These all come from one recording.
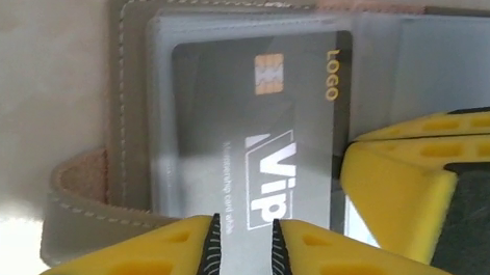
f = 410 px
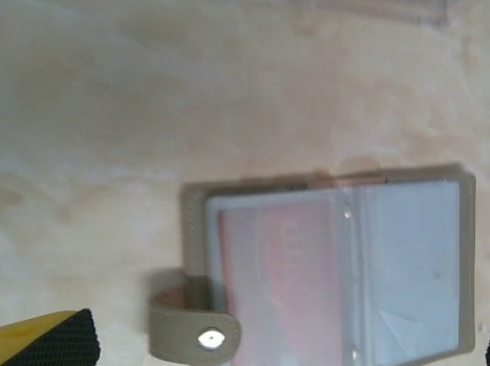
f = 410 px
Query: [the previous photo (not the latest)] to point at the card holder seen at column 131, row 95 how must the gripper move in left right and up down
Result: 0.030 m left, 0.024 m up
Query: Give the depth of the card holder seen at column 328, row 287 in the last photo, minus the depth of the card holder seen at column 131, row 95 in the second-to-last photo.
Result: 0.092 m
